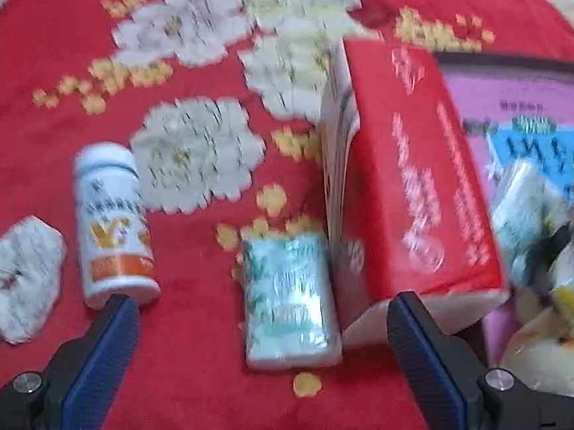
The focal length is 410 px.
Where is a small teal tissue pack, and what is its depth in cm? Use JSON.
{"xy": [290, 300], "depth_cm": 21.5}
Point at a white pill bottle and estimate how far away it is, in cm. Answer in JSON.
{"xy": [112, 224], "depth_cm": 24.0}
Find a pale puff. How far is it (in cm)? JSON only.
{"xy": [551, 363], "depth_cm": 17.2}
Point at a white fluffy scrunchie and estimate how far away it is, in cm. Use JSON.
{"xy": [10, 284], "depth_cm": 25.6}
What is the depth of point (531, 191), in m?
0.227
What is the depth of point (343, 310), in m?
0.206
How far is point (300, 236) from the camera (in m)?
0.242
